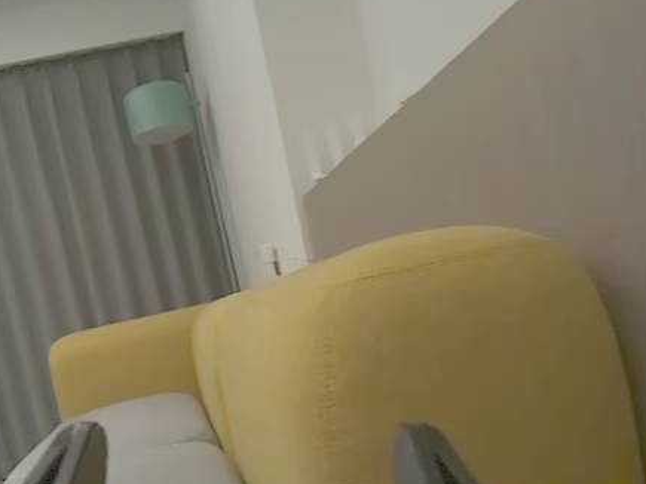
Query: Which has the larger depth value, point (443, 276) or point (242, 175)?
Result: point (242, 175)
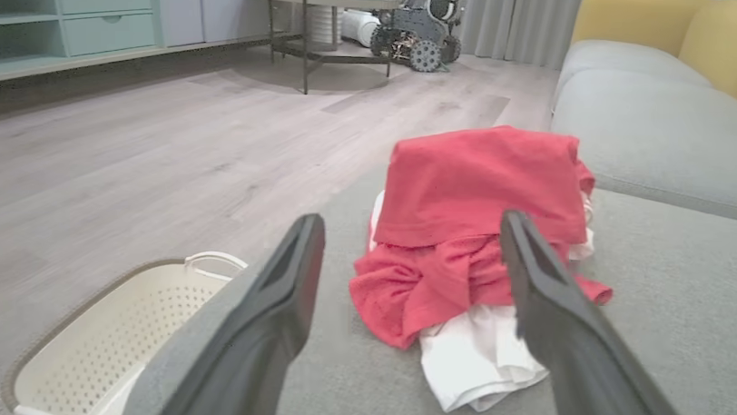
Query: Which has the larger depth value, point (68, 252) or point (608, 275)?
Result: point (68, 252)
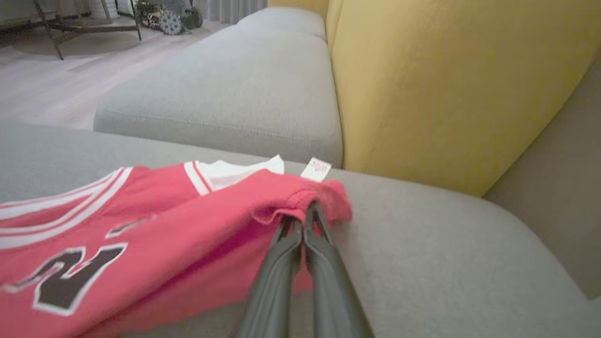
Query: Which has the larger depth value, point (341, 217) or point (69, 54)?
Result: point (69, 54)
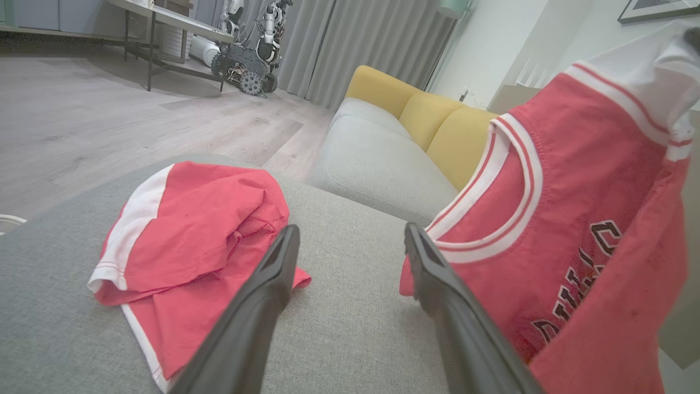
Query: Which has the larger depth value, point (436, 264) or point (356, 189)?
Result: point (356, 189)
